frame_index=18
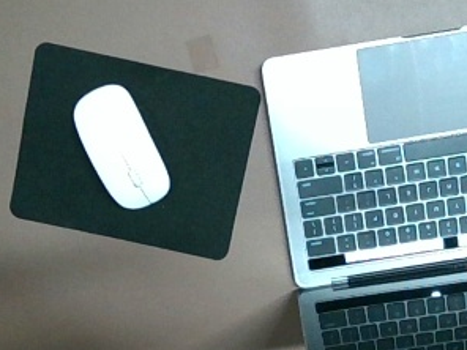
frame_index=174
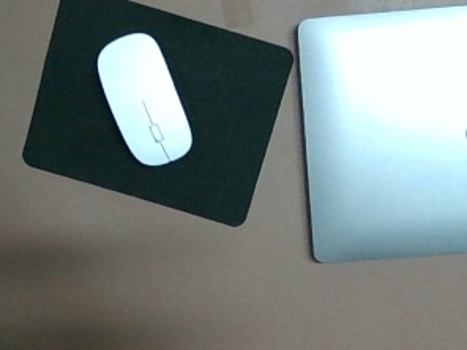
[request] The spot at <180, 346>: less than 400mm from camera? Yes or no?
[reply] No
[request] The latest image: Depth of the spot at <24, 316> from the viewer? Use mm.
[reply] 565mm
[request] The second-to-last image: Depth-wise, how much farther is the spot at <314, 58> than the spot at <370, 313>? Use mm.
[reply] 76mm
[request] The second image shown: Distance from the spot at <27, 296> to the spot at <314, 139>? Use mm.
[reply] 299mm
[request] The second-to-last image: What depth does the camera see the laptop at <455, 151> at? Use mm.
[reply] 543mm
